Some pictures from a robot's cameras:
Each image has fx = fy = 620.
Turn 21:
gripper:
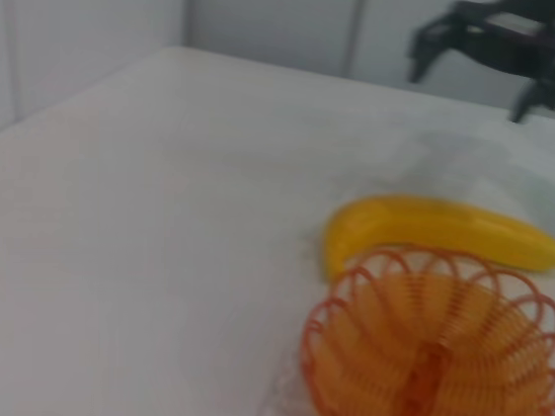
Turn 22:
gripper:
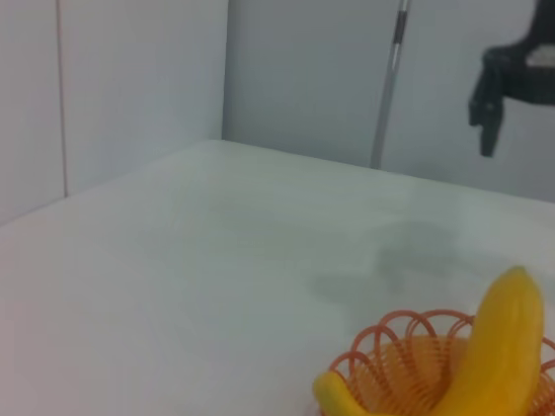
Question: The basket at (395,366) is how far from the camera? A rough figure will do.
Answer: 35 centimeters.

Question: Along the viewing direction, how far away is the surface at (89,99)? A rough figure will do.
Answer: 63 centimeters.

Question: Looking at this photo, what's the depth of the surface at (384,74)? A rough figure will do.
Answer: 82 centimeters.

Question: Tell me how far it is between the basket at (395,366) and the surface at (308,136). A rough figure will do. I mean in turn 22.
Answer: 57 centimeters.

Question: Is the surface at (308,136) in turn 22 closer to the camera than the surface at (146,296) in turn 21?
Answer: No.

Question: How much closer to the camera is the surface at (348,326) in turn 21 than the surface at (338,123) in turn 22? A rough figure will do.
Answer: 53 centimeters.

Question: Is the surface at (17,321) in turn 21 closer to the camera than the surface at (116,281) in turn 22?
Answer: Yes.

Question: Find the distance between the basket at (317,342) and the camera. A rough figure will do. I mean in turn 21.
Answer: 31 centimeters.

